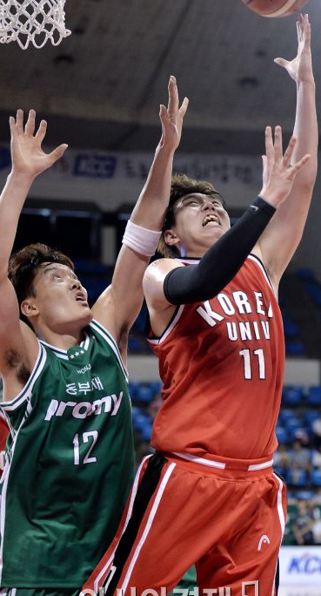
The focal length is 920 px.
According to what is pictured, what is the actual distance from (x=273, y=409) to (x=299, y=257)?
2171cm

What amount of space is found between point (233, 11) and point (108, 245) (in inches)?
292

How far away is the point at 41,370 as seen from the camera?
3.12 metres

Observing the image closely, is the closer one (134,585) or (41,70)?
(134,585)

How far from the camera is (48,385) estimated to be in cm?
311

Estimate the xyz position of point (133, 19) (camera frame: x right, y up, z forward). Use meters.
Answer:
(-0.51, 5.29, 17.72)

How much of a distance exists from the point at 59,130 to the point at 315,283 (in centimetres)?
781

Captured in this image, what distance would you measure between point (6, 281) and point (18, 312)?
12 centimetres

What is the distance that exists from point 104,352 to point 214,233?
0.59 meters

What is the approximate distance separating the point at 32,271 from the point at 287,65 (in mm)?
1372

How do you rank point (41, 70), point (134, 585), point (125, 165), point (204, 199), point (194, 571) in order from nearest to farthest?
point (134, 585) < point (204, 199) < point (194, 571) < point (41, 70) < point (125, 165)

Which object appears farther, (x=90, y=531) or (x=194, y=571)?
(x=194, y=571)

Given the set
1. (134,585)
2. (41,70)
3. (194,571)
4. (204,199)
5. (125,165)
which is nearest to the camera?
(134,585)

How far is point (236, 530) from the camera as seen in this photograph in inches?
117

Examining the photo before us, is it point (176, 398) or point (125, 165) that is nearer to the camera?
point (176, 398)

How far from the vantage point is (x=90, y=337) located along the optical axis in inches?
134

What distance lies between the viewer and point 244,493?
299 cm

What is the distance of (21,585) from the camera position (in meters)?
2.94

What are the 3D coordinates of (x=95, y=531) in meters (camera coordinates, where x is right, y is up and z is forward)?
(-0.22, -0.79, 3.07)

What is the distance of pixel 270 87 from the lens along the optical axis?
20.1 meters

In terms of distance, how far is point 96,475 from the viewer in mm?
3090

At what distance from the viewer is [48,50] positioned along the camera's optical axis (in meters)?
18.1

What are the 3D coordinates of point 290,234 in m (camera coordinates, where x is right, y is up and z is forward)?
(0.50, 0.24, 3.53)
